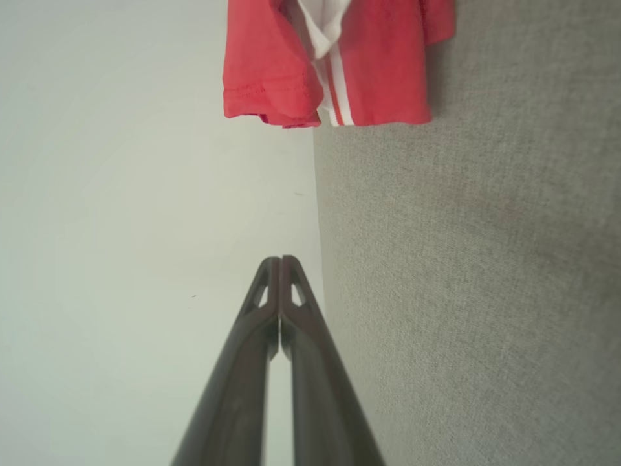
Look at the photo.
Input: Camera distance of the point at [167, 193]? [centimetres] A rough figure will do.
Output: Depth: 51 centimetres.
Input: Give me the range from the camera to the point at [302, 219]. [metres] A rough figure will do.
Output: 0.57 metres or so.
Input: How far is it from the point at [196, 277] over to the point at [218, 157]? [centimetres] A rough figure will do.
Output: ~21 centimetres
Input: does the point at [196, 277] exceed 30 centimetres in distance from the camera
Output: Yes
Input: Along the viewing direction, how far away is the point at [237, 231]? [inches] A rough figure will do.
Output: It's roughly 22 inches from the lens.
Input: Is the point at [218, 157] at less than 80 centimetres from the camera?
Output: Yes
